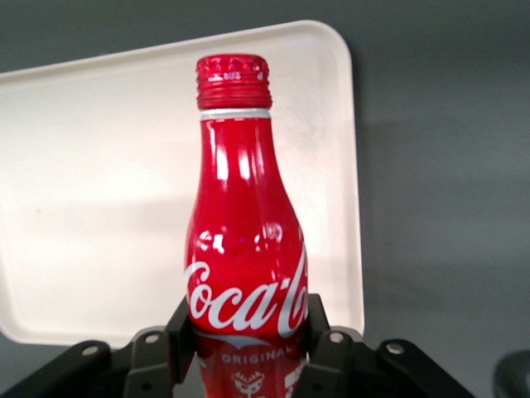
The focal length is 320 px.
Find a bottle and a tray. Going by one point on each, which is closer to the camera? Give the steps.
Bottle: pixel (245, 273), depth: about 10.6 cm
Tray: pixel (100, 151), depth: about 30.2 cm
Compare the depths: 10.6 < 30.2
Answer: bottle
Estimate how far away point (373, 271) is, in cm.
26.7
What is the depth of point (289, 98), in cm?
26.2
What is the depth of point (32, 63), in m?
0.305
